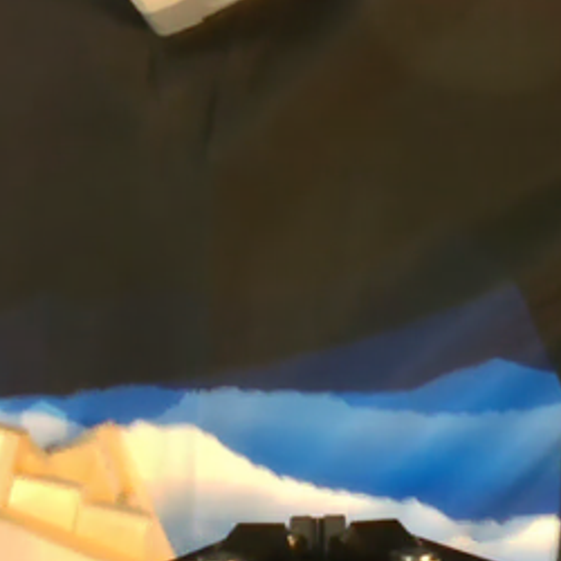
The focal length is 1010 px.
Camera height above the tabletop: 41 cm
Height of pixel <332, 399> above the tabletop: 0 cm
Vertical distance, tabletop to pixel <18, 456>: 5 cm
